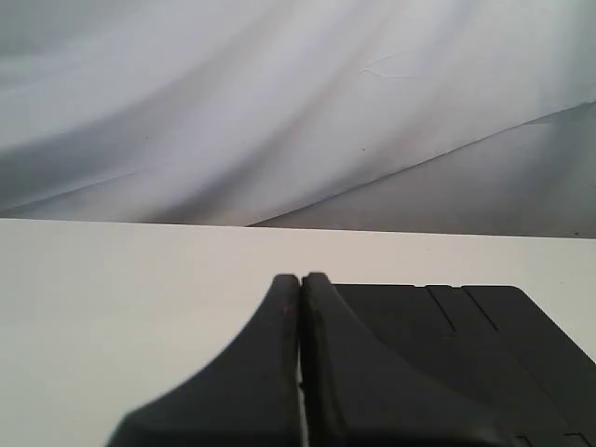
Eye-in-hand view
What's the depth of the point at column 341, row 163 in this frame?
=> ~94.7cm
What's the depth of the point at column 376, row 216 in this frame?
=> ~99.6cm
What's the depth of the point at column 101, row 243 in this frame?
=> ~65.0cm
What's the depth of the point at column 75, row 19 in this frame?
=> ~82.3cm
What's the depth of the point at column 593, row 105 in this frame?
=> ~92.7cm
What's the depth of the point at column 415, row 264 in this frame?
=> ~63.6cm
